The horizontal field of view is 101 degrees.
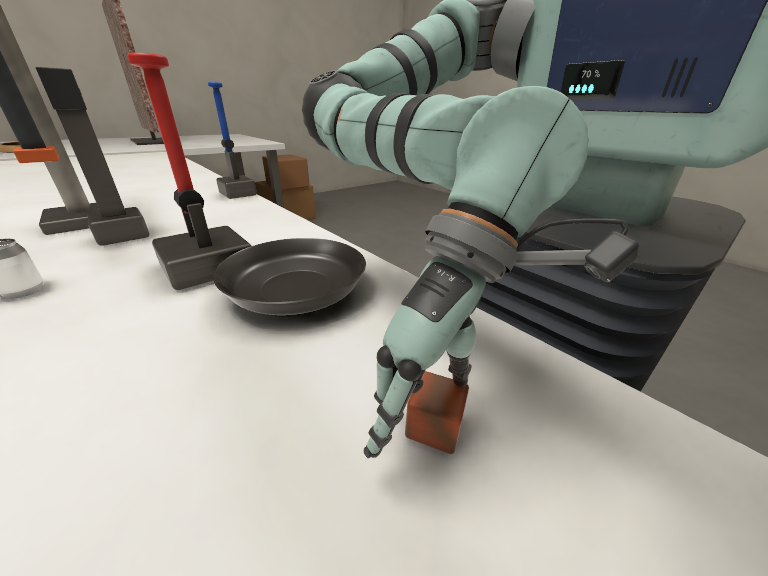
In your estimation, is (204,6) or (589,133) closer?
(589,133)

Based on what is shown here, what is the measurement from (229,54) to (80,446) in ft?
12.915

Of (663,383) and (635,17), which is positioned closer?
(635,17)

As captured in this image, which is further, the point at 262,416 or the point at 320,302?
the point at 320,302

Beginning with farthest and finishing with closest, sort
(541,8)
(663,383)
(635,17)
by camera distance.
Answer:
(663,383) > (541,8) > (635,17)

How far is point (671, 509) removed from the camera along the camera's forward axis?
0.234 m

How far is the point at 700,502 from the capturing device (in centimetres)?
23.9

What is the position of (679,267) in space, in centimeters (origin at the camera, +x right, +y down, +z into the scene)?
(32.6, -2.3, 34.8)

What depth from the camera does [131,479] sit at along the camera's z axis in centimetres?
24.5

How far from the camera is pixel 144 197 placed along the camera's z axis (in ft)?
3.166

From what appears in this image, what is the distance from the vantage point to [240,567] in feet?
0.657

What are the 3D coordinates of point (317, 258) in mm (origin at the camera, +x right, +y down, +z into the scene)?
(-119, -53, 565)

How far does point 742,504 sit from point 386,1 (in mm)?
5200

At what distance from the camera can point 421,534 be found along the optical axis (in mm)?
218

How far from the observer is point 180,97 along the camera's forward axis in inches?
117.55

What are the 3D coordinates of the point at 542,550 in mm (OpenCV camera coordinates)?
(106, 176, 211)

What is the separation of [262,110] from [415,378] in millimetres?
4084

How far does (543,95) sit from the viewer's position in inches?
7.07

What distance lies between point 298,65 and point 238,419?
13.922 feet

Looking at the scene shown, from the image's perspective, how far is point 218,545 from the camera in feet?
0.689

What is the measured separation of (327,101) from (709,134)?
41.9 centimetres

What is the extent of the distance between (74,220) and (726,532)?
1.090m

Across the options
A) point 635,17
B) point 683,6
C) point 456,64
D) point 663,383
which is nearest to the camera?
point 683,6
